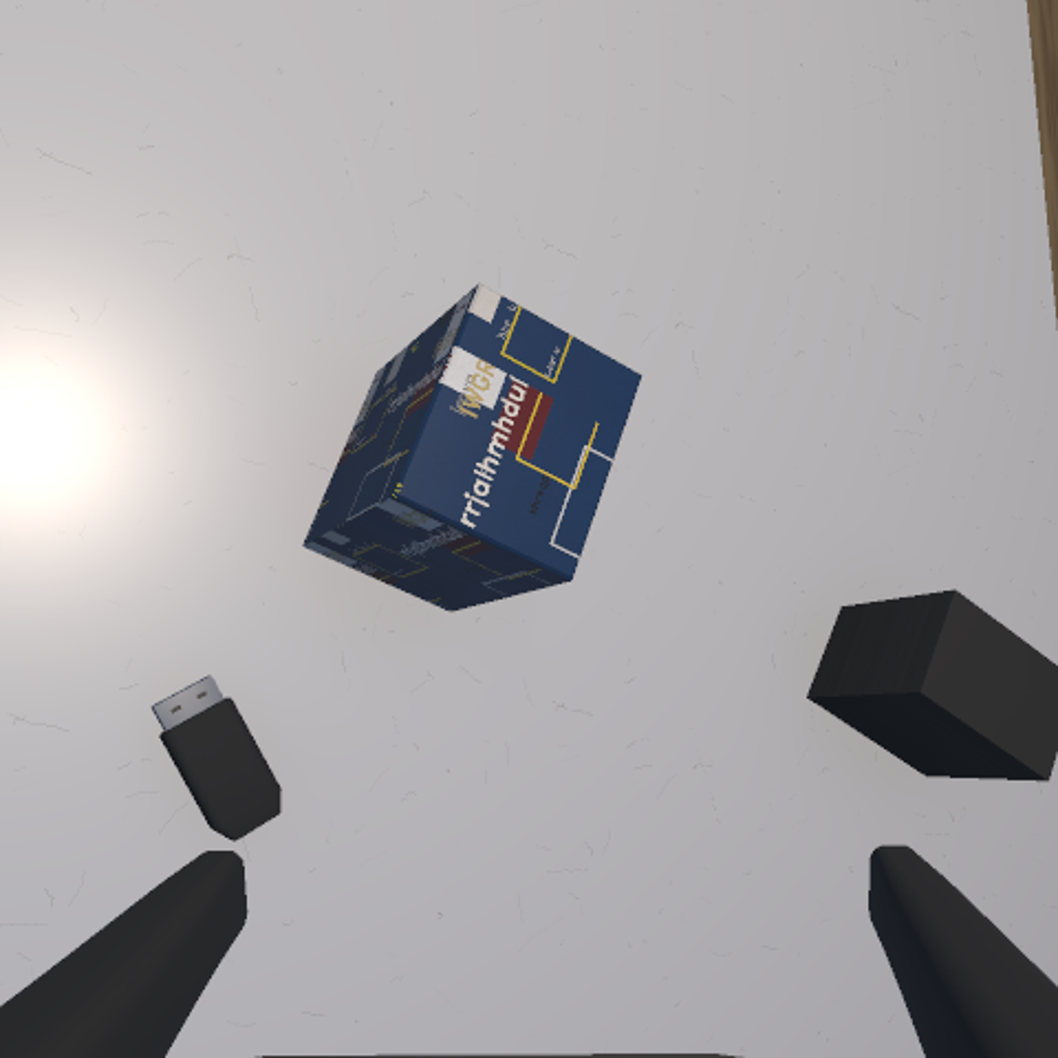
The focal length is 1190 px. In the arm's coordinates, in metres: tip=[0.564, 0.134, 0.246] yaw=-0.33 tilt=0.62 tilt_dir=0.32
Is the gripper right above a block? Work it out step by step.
Block: at (944, 688)
Where the gripper would land if lowered vertically: (241, 808)
Error right in the picture ≈ 0.221 m
Error up in the picture ≈ 0.034 m
Picture right, in the arm's axes = (cos(yaw), sin(yaw)) = (cos(-0.33), sin(-0.33)) = (0.946, -0.324)
Picture up, in the arm's axes = (-sin(yaw), cos(yaw)) = (0.324, 0.946)
Move = error right × picture right + error up × picture up = 0.221 × (0.946, -0.324) + 0.034 × (0.324, 0.946) = (0.220, -0.039) m
Goal = tip + move = (0.564, 0.134) + (0.220, -0.039) = (0.784, 0.095) m
Length of the move = √(0.220² + (-0.039)²) = 0.223 m
Lined up (within 0.02 m)? 0.223 ≥ 0.02, so no
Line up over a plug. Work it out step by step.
Plug: at (219, 759)
Where the gripper would land if lowered vertically: (241, 808)
Error right in the picture ≈ -0.006 m
Error up in the picture ≈ 0.015 m
Picture right, in the arm's axes = (cos(yaw), sin(yaw)) = (cos(-0.33), sin(-0.33)) = (0.946, -0.324)
Picture up, in the arm's axes = (-sin(yaw), cos(yaw)) = (0.324, 0.946)
Move = error right × picture right + error up × picture up = -0.006 × (0.946, -0.324) + 0.015 × (0.324, 0.946) = (-0.001, 0.016) m
Goal = tip + move = (0.564, 0.134) + (-0.001, 0.016) = (0.563, 0.150) m
Length of the move = √((-0.001)² + 0.016²) = 0.016 m
Lined up to begin with (within 0.02 m)? 0.016 < 0.02, so yes
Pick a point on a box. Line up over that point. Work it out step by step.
Box: at (477, 457)
Where the gripper would land if lowered vertically: (241, 808)
Error right in the picture ≈ 0.039 m
Error up in the picture ≈ 0.090 m
Picture right, in the arm's axes = (cos(yaw), sin(yaw)) = (cos(-0.33), sin(-0.33)) = (0.946, -0.324)
Picture up, in the arm's axes = (-sin(yaw), cos(yaw)) = (0.324, 0.946)
Move = error right × picture right + error up × picture up = 0.039 × (0.946, -0.324) + 0.090 × (0.324, 0.946) = (0.066, 0.073) m
Goal = tip + move = (0.564, 0.134) + (0.066, 0.073) = (0.630, 0.207) m
Length of the move = √(0.066² + 0.073²) = 0.098 m
Lined up to begin with (within 0.02 m)? 0.098 ≥ 0.02, so no
